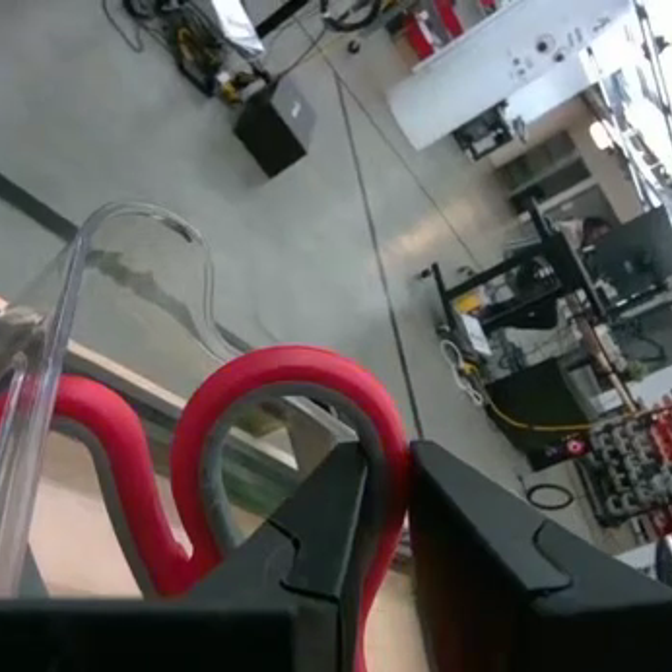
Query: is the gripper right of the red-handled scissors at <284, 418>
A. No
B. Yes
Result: B
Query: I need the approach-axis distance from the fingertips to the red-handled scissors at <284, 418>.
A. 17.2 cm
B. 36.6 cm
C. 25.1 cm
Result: A
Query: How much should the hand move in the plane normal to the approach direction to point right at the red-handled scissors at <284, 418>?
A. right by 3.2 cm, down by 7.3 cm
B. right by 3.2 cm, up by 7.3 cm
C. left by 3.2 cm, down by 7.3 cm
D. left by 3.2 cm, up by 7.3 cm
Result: C
